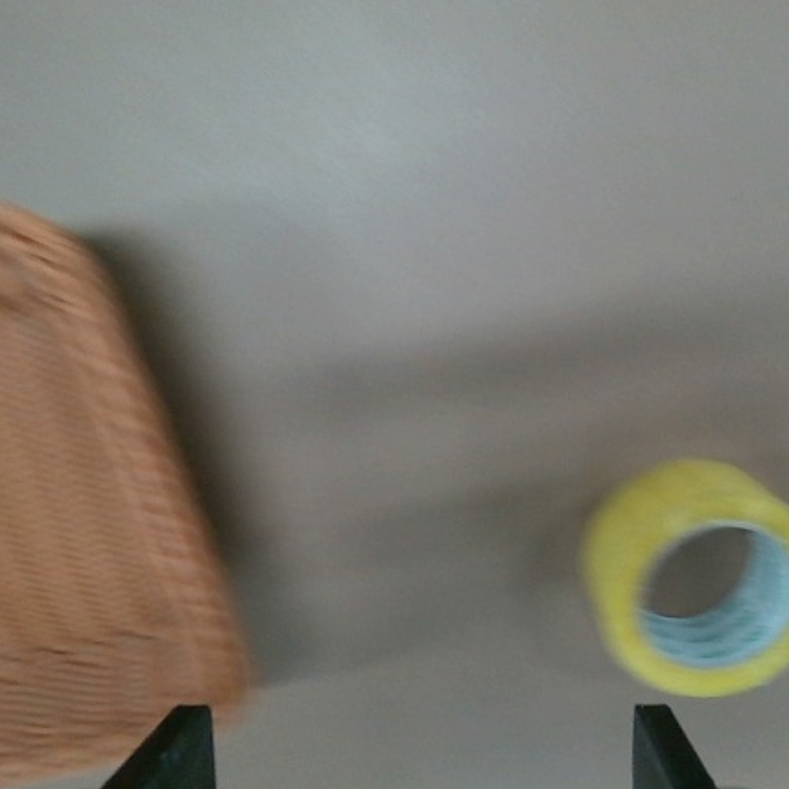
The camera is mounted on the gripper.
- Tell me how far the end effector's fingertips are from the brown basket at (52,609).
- ~28.8 cm
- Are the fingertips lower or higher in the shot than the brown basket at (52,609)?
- lower
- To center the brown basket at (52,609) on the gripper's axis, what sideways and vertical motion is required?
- 20.5 cm to the left; 3.7 cm down
